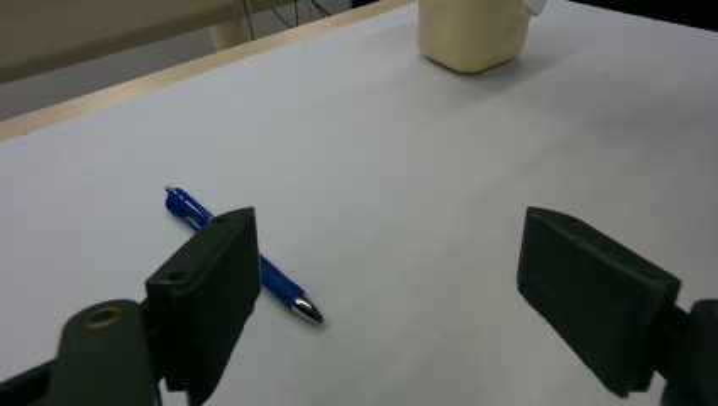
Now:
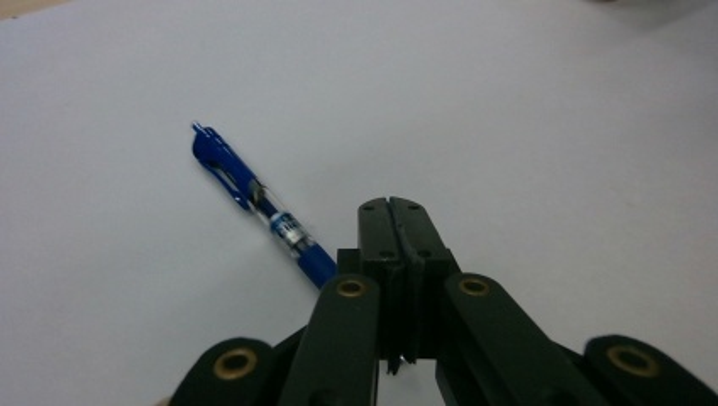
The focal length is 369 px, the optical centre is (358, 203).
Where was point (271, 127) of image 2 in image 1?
[226, 184]
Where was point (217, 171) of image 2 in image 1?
[186, 218]
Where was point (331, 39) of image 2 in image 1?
[270, 122]
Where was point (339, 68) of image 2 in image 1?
[277, 140]
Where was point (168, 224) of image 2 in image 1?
[147, 257]
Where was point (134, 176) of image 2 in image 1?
[121, 229]
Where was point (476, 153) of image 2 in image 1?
[377, 183]
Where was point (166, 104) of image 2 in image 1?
[146, 178]
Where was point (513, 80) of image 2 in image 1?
[404, 133]
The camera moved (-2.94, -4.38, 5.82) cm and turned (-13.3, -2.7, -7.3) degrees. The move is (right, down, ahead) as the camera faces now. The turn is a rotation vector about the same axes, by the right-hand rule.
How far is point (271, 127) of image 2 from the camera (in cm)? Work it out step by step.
In image 1: (226, 184)
Lens distortion: small
Without the rotation = (226, 184) rotated by (13.3, 2.7, 7.3) degrees = (249, 80)
Disparity in y = 80 - 127 = -47 px
Pixels from centre = 80 - 203 = -123 px
Depth = (focal length · move down - pixels from centre · move ahead) / disparity = (369 · (-4.38) - (-123) · 5.82) / (-47) = (-1616.22 - (-715.86)) / (-47) = -900.36 / (-47) = 19.2 cm
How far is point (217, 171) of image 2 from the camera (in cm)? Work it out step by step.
In image 1: (186, 218)
Lens distortion: small
Without the rotation = (186, 218) rotated by (13.3, 2.7, 7.3) degrees = (208, 111)
Disparity in y = 111 - 171 = -60 px
Pixels from centre = 111 - 203 = -92 px
Depth = (focal length · move down - pixels from centre · move ahead) / disparity = (369 · (-4.38) - (-92) · 5.82) / (-60) = (-1616.22 - (-535.44)) / (-60) = -1080.78 / (-60) = 18.0 cm
